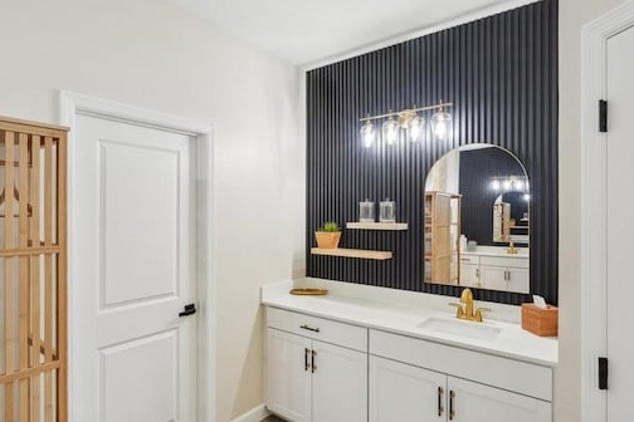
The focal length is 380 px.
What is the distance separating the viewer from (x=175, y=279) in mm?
2281

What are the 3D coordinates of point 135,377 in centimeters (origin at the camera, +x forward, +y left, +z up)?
(206, 102, -94)

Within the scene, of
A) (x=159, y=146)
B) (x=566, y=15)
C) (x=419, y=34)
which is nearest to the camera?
(x=566, y=15)

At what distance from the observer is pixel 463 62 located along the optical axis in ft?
8.12

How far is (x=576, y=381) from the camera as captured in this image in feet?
4.30

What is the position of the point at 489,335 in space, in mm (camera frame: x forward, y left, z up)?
(2153, -965, -704)

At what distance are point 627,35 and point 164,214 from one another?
216cm

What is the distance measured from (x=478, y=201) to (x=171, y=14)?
85.2 inches

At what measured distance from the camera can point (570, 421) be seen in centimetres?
133

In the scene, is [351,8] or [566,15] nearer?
[566,15]

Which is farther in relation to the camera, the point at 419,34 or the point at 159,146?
the point at 419,34

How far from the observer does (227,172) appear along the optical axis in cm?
252

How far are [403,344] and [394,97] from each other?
5.55 ft

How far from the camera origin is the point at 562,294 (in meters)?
1.39

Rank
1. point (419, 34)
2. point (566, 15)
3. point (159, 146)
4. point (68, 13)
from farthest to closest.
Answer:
point (419, 34) > point (159, 146) > point (68, 13) > point (566, 15)

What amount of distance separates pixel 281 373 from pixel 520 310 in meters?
1.59

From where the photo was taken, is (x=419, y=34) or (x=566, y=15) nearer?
(x=566, y=15)

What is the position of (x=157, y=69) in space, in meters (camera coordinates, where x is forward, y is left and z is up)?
(2.12, 0.90, 0.79)

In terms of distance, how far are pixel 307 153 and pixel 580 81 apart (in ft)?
7.05

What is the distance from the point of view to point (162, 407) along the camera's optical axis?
2192 millimetres

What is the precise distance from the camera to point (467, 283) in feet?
8.02

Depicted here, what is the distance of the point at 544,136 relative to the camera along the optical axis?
7.22ft

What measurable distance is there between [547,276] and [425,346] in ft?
2.67
